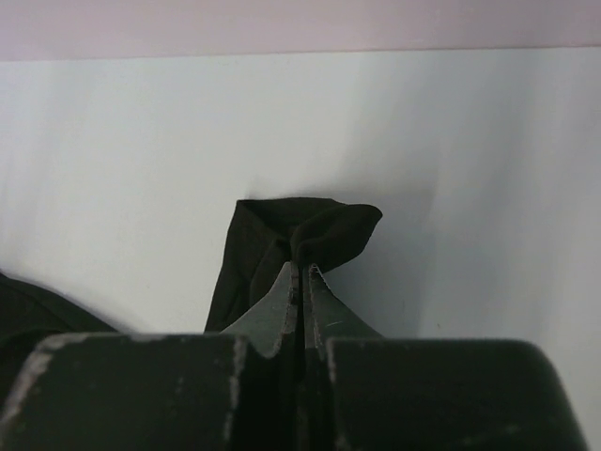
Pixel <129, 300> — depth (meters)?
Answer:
0.282 m
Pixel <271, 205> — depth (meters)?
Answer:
0.218 m
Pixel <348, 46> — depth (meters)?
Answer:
0.212 m
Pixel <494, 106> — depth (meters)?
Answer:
0.174 m
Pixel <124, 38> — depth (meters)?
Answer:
0.273 m
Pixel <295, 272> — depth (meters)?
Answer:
0.131 m
